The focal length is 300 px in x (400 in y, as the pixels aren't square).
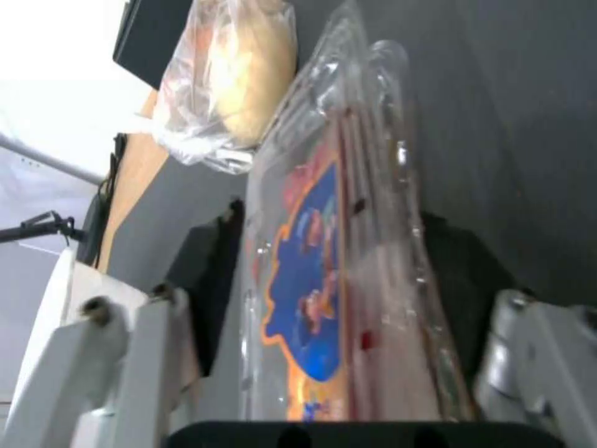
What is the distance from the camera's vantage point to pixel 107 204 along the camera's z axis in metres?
0.73

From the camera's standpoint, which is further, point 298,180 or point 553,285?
point 298,180

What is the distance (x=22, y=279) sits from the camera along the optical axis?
0.94 meters

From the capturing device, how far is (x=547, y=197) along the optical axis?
0.352ft

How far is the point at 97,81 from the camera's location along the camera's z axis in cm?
66.0

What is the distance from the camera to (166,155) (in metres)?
0.46

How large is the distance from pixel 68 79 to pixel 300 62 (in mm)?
665

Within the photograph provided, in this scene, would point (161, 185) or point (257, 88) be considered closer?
point (257, 88)

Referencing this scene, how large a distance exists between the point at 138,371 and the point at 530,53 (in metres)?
0.16

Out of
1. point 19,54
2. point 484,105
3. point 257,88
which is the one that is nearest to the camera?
point 484,105

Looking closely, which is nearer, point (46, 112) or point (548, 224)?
point (548, 224)

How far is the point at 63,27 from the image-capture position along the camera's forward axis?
0.57 m

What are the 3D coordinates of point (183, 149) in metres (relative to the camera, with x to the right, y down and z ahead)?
(-0.090, -0.044, 0.235)

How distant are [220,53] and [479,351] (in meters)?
0.20

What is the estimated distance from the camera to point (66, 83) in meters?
0.65

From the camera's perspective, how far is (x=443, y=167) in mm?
136

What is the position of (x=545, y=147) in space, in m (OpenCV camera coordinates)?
(0.092, -0.021, 0.111)

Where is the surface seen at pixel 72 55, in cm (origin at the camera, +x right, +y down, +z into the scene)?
(-46.4, -25.8, 61.3)

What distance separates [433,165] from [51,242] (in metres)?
1.23

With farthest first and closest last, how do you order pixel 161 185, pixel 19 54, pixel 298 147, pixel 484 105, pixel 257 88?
pixel 19 54
pixel 161 185
pixel 257 88
pixel 298 147
pixel 484 105

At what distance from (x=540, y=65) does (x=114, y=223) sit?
0.71 meters

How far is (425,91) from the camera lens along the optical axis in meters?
0.15

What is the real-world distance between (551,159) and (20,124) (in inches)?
38.81
